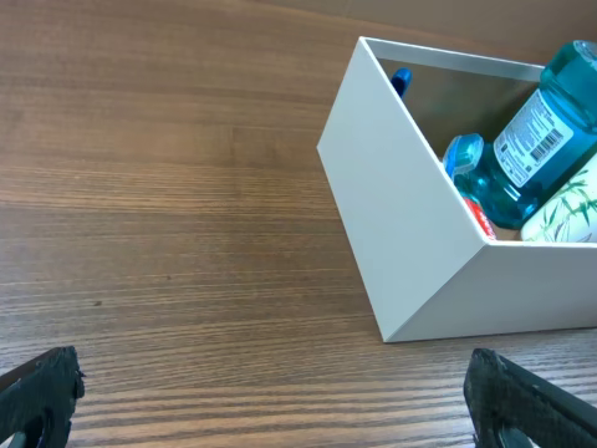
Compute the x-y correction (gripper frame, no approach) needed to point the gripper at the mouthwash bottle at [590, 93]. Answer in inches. 8.2 in to the right, 1.3 in up
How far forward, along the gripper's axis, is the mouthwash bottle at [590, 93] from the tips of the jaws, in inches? roughly 8.1 in
